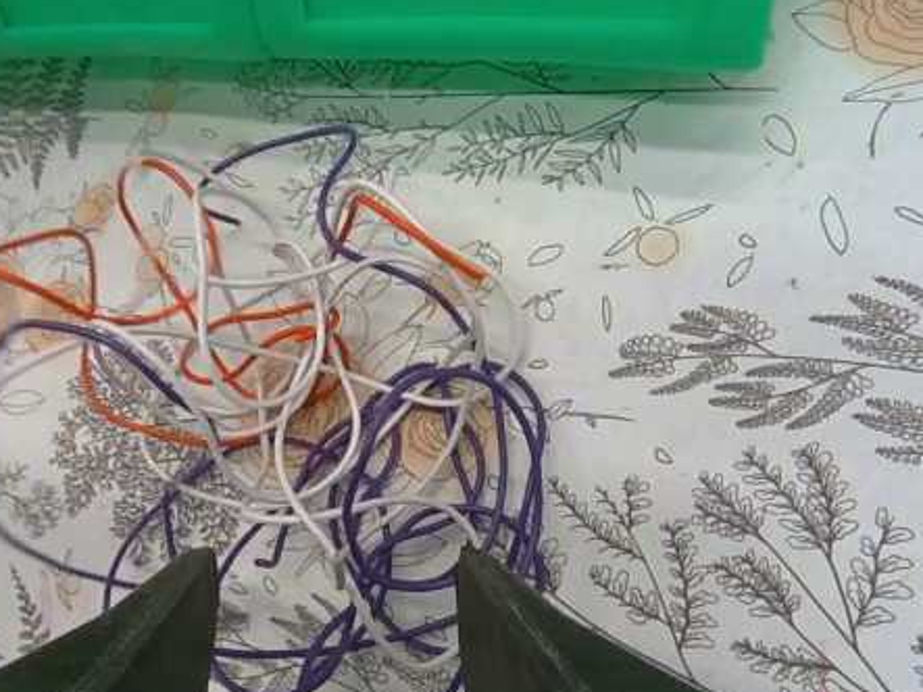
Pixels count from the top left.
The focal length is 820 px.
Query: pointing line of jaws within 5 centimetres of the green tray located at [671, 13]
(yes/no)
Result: No.
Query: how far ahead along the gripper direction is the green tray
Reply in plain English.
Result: Close to 8.8 centimetres.
